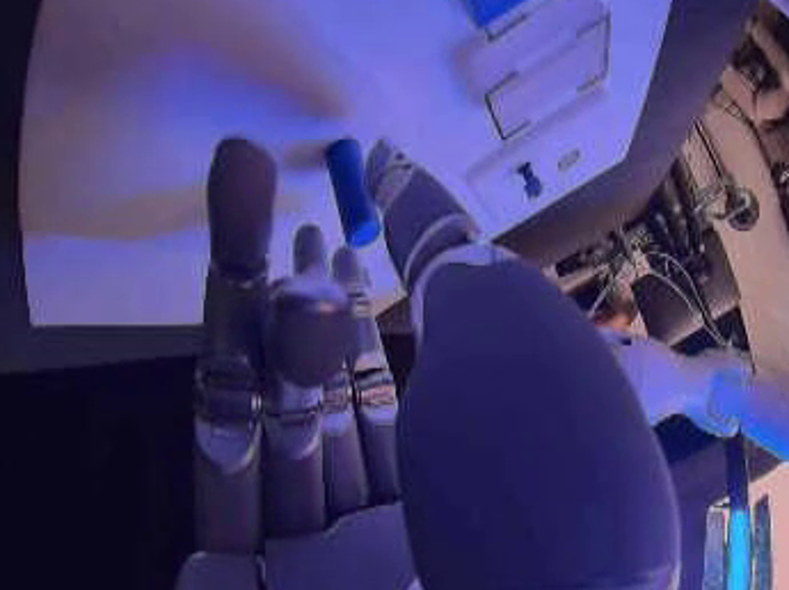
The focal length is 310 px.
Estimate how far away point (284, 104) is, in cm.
10.3
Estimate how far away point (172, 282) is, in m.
0.155
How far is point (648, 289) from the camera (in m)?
1.243
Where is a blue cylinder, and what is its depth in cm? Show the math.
Pixel: (344, 156)
Endpoints: (340, 141), (365, 243)
Apparent span = sqrt((365 - 340)^2 + (243 - 141)^2) = 105 px
Real span ≈ 4.1 cm
Depth = focal length * real span / apparent span = 310 * 4.1 / 105 = 12.1 cm
